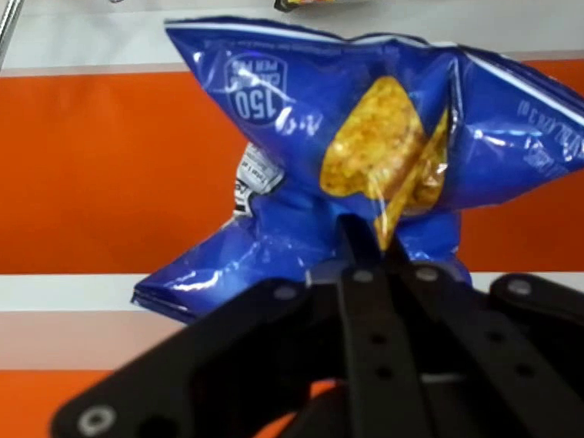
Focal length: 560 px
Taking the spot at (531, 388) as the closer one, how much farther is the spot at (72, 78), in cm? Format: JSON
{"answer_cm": 65.8}

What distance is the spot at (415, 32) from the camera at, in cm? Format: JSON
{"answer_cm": 76.3}

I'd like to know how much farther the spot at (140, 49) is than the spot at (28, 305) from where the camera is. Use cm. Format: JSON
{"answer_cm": 38.5}

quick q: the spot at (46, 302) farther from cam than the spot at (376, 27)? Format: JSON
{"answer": false}

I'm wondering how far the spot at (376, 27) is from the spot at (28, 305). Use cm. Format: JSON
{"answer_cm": 58.8}

